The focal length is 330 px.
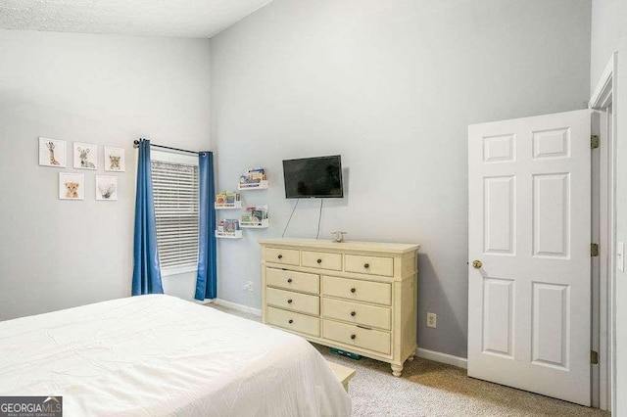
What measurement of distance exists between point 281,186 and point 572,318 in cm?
293

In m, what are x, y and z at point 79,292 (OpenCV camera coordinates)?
(-2.41, 0.86, 3.38)

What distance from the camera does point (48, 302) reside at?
316cm

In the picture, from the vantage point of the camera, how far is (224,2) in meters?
3.78

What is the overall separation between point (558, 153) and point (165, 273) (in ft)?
13.8

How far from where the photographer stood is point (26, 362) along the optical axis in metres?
1.37

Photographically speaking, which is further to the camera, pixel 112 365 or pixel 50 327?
pixel 50 327

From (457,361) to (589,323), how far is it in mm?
1012

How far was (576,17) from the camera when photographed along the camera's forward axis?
2314mm

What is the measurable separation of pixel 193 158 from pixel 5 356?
3.33m

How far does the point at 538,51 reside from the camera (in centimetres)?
245

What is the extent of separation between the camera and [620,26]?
147 centimetres

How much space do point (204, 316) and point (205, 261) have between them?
106 inches

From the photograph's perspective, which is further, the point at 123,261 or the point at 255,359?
the point at 123,261

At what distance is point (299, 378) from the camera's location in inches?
57.2

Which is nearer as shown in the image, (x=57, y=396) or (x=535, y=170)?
(x=57, y=396)

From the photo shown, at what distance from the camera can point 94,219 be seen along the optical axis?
351cm

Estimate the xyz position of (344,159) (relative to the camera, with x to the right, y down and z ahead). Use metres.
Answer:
(0.32, -0.51, 3.41)

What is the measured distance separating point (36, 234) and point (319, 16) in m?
3.61

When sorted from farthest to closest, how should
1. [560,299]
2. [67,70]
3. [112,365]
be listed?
[67,70] → [560,299] → [112,365]

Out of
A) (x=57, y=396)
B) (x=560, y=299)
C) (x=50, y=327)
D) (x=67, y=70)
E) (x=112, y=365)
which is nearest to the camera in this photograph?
(x=57, y=396)

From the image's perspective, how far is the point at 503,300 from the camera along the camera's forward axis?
2.48m

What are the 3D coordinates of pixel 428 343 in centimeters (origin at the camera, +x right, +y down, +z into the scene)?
(103, 120, 293)
